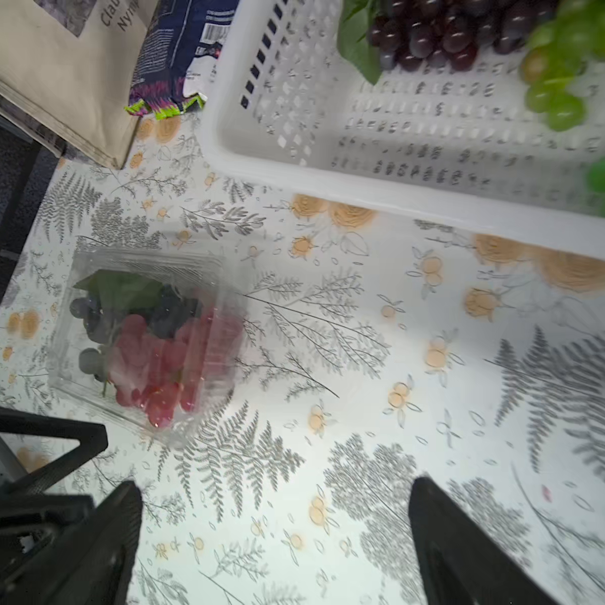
**Would the left arm have the shorter reach to the container at column 429, row 145, if arms stood at the photo's left and right edges?**
no

**The container at column 429, row 145 would end up on which side, right or left, if the picture were turned through 360°?**
right

